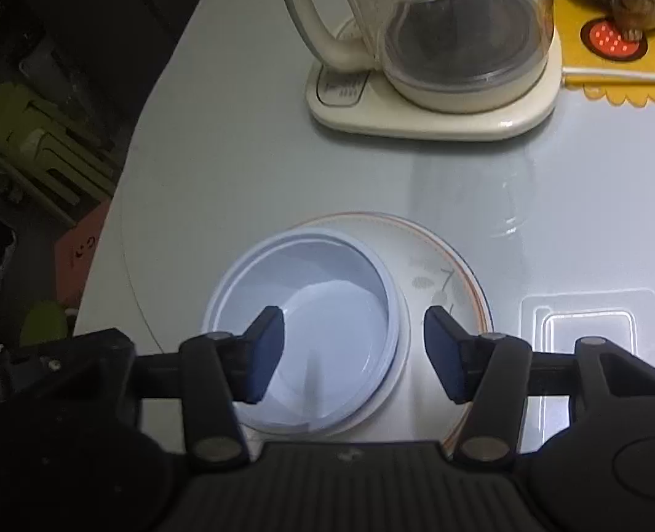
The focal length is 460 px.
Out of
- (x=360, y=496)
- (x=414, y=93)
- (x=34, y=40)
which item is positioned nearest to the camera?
(x=360, y=496)

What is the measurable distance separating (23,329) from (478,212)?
1625mm

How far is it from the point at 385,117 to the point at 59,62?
2196 mm

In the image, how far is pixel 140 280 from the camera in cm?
43.7

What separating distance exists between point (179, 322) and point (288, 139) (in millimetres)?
205

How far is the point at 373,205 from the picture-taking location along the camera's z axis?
1.216ft

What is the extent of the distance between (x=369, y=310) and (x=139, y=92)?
1.681 meters

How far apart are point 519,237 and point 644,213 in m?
0.103

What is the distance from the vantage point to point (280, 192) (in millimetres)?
414

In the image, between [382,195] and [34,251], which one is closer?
[382,195]

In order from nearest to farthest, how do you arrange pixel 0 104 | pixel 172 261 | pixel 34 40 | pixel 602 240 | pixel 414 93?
pixel 602 240 → pixel 414 93 → pixel 172 261 → pixel 0 104 → pixel 34 40

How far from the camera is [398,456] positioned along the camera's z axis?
5.8cm

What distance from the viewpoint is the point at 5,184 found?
182.3 centimetres

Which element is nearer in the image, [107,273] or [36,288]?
[107,273]

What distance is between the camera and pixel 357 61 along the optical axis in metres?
0.356

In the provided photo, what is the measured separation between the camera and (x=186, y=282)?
1.357ft

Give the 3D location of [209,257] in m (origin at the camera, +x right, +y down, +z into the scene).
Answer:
(-0.110, -0.007, 0.415)

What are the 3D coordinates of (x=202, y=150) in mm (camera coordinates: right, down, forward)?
(-140, -125, 482)

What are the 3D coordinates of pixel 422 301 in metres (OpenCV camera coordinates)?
(0.062, 0.024, 0.295)

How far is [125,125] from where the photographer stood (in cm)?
189.8

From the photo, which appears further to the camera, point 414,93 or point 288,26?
point 288,26

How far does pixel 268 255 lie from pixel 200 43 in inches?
18.63

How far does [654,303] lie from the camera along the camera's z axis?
25.7cm
